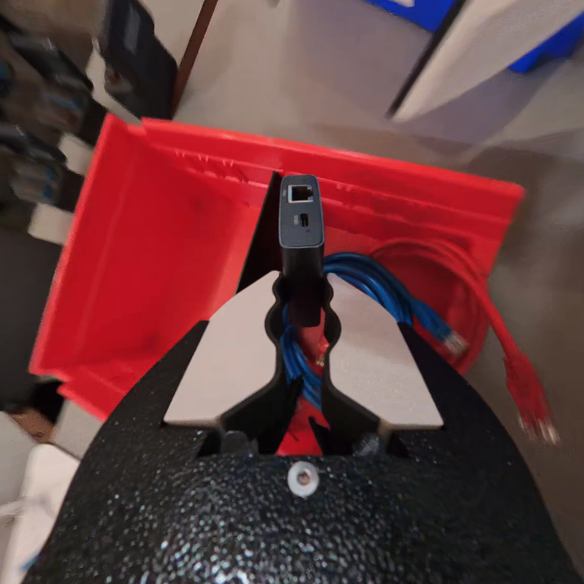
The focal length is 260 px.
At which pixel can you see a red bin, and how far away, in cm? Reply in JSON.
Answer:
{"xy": [149, 253], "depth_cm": 26.9}

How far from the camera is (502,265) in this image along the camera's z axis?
0.205 meters

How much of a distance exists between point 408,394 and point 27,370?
53.4cm

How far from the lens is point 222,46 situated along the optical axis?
1.015ft

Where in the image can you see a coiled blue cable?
[370,280]

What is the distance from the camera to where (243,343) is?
0.085 m

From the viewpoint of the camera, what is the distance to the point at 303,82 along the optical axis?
0.896 feet

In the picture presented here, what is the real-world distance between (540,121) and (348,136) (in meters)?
0.152

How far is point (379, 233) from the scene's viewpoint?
214 mm

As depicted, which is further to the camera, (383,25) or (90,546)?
(383,25)

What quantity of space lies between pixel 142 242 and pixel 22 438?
0.356 metres

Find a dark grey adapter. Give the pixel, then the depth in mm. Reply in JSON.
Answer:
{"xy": [300, 216], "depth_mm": 110}

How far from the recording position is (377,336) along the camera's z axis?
0.286 ft

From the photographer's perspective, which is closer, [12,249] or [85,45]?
[12,249]

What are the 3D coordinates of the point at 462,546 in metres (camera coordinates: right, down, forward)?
(0.027, 0.040, 0.040)

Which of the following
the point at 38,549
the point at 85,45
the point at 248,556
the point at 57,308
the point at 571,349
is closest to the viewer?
the point at 248,556

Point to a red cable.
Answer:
(516, 365)

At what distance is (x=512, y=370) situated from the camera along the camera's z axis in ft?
0.412

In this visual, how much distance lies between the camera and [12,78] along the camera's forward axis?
170.4 centimetres

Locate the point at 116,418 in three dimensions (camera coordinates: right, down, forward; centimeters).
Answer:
(-4.2, 3.0, 6.4)
